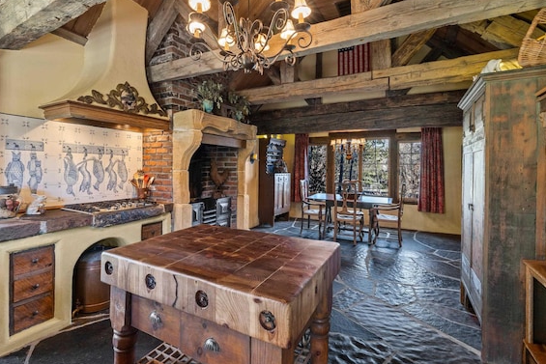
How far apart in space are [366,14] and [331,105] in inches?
117

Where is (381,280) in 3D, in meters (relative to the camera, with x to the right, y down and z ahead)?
(1.31, 1.19, 3.23)

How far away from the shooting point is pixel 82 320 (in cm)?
234

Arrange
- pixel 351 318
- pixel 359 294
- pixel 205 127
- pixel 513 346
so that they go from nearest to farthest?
pixel 513 346 → pixel 351 318 → pixel 359 294 → pixel 205 127

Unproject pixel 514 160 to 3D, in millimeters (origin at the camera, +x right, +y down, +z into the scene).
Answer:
(1561, -139, 1710)

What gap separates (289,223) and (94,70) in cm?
475

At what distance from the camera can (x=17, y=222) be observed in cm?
199

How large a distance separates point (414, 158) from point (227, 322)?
6048mm

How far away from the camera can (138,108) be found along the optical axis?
294 centimetres

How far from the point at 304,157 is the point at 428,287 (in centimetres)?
420

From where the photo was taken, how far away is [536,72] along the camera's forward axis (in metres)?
1.63

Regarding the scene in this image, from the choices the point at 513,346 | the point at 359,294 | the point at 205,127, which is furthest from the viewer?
the point at 205,127

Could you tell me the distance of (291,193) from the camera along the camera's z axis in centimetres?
689

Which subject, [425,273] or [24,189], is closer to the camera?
[24,189]

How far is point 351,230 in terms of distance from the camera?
511cm

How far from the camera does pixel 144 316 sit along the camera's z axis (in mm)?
1313

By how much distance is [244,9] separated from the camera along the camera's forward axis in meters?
3.96

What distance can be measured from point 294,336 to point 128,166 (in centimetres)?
323

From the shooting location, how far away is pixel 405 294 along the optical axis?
2.89m

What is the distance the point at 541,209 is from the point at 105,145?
13.1 feet

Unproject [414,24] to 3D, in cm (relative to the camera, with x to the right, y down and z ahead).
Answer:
(106, -118, 196)

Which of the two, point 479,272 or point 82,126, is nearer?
point 479,272

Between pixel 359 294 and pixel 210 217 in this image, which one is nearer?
pixel 359 294
